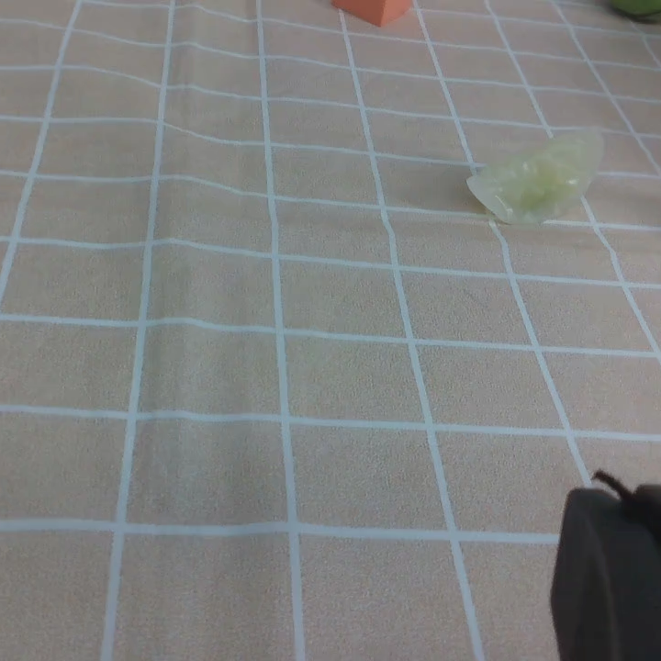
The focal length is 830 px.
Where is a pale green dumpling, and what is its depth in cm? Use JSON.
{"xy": [532, 186], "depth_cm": 37.0}
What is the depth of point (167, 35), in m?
0.431
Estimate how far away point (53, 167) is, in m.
0.341
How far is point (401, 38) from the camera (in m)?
0.469
